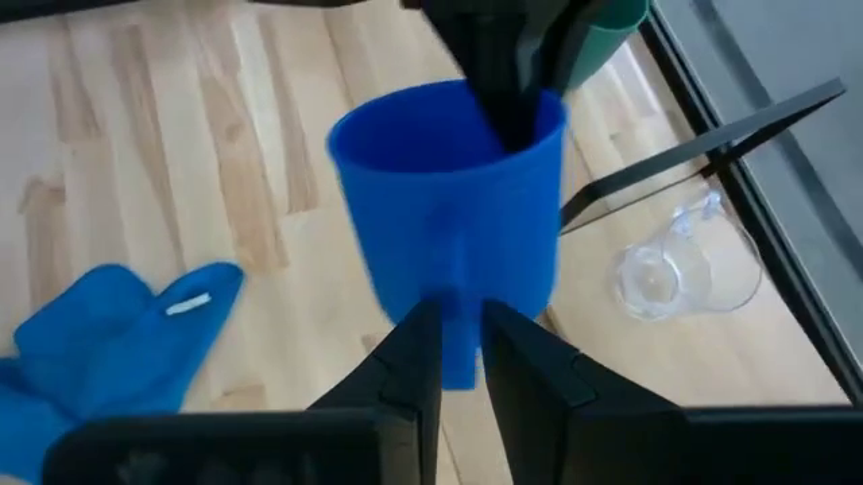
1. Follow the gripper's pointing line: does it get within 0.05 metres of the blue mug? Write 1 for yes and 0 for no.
1
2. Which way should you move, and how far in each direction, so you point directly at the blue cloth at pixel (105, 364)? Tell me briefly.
That's 0.264 metres left and 0.154 metres down.
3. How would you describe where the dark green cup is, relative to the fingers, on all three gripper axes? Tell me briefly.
0.147 metres right, 0.078 metres up and 0.351 metres forward from the fingertips.
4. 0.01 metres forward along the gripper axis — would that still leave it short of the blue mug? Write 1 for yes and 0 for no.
1
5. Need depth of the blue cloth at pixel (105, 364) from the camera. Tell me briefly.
Roughly 0.339 metres.
